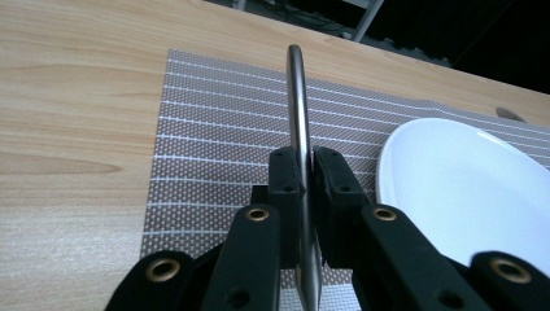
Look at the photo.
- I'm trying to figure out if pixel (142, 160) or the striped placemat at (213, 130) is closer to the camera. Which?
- Between pixel (142, 160) and the striped placemat at (213, 130), the one closer to the camera is pixel (142, 160).
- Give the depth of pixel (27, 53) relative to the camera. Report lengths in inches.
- From where the picture was taken, pixel (27, 53) is about 5.7 in away.
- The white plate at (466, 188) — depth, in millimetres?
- The distance between the lens and the white plate at (466, 188) is 195 mm.
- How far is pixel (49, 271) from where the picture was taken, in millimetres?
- Pixel (49, 271) appears at a camera distance of 94 mm.
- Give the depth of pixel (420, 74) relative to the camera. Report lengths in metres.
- The depth of pixel (420, 74) is 0.300 m.
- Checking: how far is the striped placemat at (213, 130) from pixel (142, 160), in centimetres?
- The distance separating the striped placemat at (213, 130) and pixel (142, 160) is roughly 4.1 cm.
